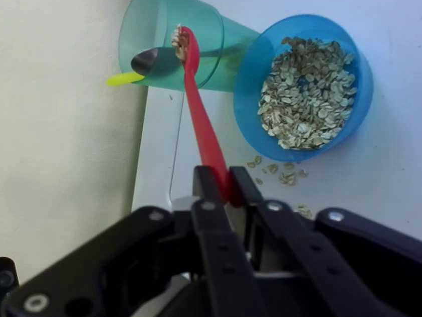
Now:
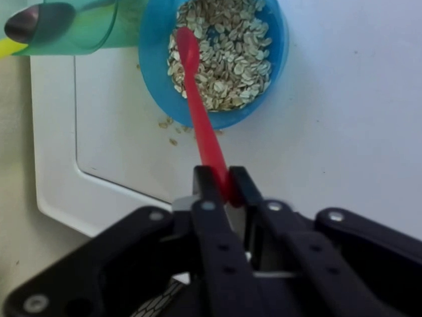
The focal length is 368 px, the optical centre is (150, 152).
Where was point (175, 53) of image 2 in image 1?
[266, 96]
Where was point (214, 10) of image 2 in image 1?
[305, 61]
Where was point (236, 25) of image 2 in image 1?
[325, 76]
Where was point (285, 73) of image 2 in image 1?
[370, 120]
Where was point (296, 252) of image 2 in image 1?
on the gripper
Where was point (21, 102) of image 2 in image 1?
[132, 141]
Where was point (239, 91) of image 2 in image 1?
[321, 133]
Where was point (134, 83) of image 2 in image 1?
[229, 125]
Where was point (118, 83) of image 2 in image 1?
[215, 125]
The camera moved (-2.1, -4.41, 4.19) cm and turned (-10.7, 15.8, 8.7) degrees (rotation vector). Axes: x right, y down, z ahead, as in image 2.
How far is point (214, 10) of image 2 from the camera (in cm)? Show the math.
In image 1: (305, 61)
Lens distortion: small
With the camera's turn undone = (305, 61) rotated by (10.7, -15.8, -8.7) degrees = (182, -22)
Parallax in x = 182 - 214 = -32 px
Pixels from centre = 182 - 150 = 32 px
Depth = (focal length × move right - pixels from centre × move ahead) / parallax = (368 × (-2.1) - 32 × 4.19) / (-32) = (-772.8 - 134.08) / (-32) = -906.88 / (-32) = 28.3 cm
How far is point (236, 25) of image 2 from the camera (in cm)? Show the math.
In image 1: (325, 76)
Lens distortion: small
With the camera's turn undone = (325, 76) rotated by (10.7, -15.8, -8.7) degrees = (201, -8)
Parallax in x = 201 - 236 = -35 px
Pixels from centre = 201 - 150 = 51 px
Depth = (focal length × move right - pixels from centre × move ahead) / parallax = (368 × (-2.1) - 51 × 4.19) / (-35) = (-772.8 - 213.69) / (-35) = -986.49 / (-35) = 28.2 cm
